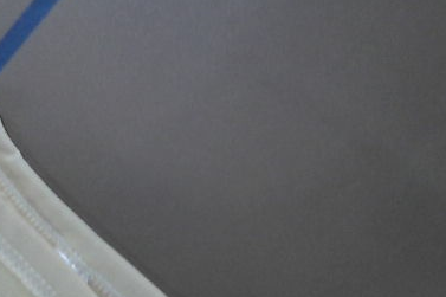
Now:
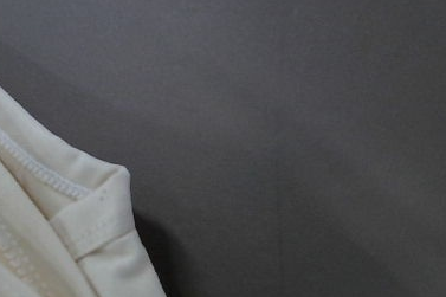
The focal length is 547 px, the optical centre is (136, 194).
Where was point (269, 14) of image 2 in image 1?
[430, 206]
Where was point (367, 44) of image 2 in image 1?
out of view
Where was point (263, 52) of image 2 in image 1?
[425, 248]
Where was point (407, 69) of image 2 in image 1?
out of view
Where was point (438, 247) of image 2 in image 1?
out of view
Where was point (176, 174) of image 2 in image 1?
out of view
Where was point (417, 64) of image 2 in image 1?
out of view
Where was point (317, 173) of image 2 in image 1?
out of view
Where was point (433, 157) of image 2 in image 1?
out of view
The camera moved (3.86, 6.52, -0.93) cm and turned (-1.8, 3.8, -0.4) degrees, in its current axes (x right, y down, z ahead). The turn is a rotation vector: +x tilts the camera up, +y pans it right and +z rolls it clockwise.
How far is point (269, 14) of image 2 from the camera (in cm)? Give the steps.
In image 1: (430, 206)
Lens distortion: small
With the camera's turn undone = (430, 206) rotated by (1.8, -3.8, 0.4) degrees = (385, 191)
Shift in y = 191 - 14 = 177 px
Pixels from centre = 191 - 194 = -3 px
Depth = (focal length * move down - pixels from centre * move ahead) / shift = (547 * 6.52 - (-3) * (-0.93)) / 177 = (3566.44 - 2.79) / 177 = 3563.65 / 177 = 20.1 cm
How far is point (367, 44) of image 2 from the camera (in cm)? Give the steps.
In image 1: out of view, so can't triangulate
Depth by eye ≈ 19.3 cm
